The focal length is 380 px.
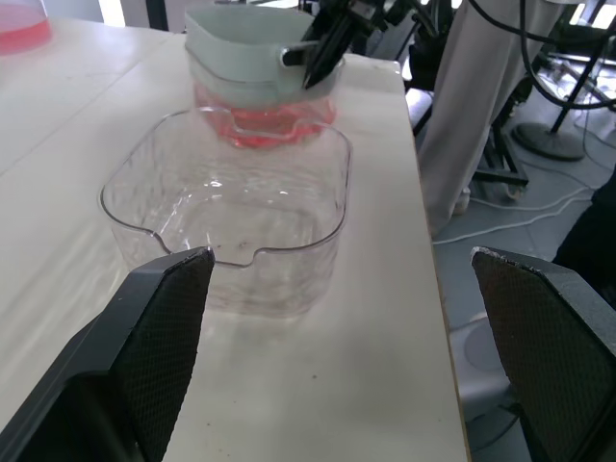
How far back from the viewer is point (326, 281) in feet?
0.921

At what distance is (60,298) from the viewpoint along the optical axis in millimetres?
249

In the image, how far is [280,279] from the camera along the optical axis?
265 mm

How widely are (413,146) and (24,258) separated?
1.278ft

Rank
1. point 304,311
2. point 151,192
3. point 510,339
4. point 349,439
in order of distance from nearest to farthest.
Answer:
point 510,339 → point 349,439 → point 304,311 → point 151,192

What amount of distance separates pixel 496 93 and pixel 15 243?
120.4cm

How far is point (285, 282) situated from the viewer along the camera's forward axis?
0.265 m

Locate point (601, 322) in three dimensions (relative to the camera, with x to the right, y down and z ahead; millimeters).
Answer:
(49, 15, 62)

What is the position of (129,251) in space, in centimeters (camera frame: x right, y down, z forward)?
(-12.7, 1.4, 26.7)

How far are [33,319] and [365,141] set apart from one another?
1.149 feet

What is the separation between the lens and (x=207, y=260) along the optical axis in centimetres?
9.6

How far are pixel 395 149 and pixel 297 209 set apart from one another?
16.2cm

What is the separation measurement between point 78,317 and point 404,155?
34.6cm

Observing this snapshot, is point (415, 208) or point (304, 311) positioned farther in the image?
point (415, 208)

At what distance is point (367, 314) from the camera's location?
26.4 cm

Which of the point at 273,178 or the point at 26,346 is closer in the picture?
the point at 26,346

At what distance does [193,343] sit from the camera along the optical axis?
3.34 inches

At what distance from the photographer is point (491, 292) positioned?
92 millimetres

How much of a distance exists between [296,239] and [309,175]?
89mm

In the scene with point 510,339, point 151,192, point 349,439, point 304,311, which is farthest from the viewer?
point 151,192

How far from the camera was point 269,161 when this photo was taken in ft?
1.260

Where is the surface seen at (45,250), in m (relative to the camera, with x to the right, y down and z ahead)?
(-0.195, 0.014, 0.277)
